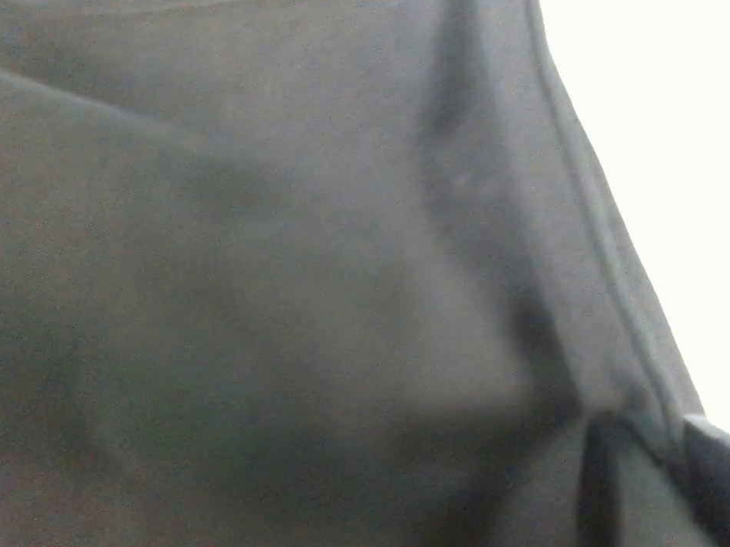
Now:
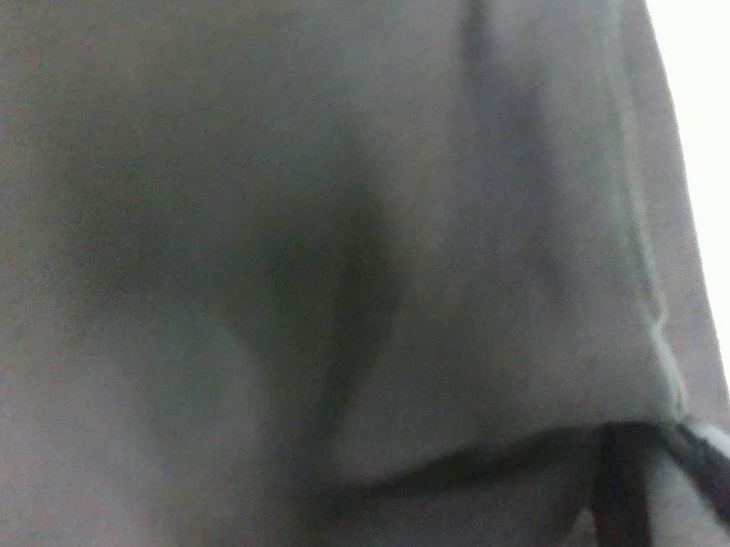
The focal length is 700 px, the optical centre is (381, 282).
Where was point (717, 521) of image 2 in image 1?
on the gripper
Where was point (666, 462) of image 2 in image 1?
on the gripper
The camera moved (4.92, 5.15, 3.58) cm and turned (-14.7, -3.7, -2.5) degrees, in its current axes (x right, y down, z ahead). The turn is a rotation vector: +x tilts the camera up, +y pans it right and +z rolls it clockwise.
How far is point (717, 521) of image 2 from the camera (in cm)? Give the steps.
Match in image 1: it moves with the camera, so can't triangulate
Depth by eye ≈ 8.7 cm
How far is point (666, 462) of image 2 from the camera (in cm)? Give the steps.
Match in image 1: it moves with the camera, so can't triangulate
Depth by eye ≈ 10.1 cm
